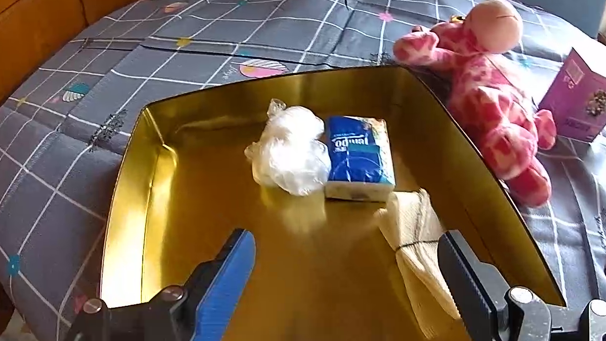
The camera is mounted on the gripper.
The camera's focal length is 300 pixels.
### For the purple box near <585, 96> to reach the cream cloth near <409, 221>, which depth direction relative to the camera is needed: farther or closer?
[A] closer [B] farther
[A] closer

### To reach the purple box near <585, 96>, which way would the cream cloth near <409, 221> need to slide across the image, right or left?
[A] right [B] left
[A] right

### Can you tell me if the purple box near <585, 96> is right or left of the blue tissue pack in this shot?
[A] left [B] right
[B] right

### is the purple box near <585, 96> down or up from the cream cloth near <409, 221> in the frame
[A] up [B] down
[A] up

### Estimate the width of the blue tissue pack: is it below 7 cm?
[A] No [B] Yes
[B] Yes

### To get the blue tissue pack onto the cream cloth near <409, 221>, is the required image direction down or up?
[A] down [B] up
[A] down

